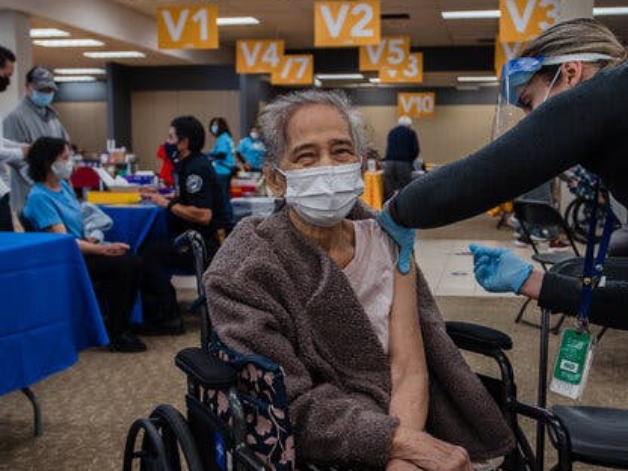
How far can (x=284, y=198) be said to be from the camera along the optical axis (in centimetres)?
157

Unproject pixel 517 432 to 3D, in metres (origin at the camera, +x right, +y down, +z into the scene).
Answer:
(0.41, 0.40, 1.48)

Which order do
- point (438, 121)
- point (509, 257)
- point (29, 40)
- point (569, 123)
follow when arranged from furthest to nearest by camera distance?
1. point (438, 121)
2. point (29, 40)
3. point (509, 257)
4. point (569, 123)

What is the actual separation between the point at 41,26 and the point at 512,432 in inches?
460

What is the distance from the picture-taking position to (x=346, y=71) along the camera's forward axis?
1647 centimetres

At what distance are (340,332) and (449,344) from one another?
0.25 metres

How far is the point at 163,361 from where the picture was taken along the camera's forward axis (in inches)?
151

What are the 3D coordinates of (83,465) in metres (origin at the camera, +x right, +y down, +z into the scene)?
(-0.77, 0.77, 2.57)

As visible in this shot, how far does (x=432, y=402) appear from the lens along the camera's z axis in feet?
4.91

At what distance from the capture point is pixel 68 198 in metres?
3.94

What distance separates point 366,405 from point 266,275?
30 centimetres

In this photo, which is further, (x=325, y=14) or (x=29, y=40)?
(x=29, y=40)

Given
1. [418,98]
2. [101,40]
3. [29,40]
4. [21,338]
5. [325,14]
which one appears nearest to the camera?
[21,338]

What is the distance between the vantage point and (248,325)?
1310mm

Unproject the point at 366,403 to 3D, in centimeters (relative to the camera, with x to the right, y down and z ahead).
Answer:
(10, 31, 138)

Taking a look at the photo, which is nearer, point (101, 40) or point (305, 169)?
point (305, 169)

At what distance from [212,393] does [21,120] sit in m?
3.72

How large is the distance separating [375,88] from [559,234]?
14593mm

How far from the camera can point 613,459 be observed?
160cm

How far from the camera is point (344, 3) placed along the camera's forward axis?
8.79m

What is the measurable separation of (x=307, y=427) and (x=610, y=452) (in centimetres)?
76

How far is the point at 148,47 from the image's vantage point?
13672mm

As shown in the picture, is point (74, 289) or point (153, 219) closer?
point (74, 289)
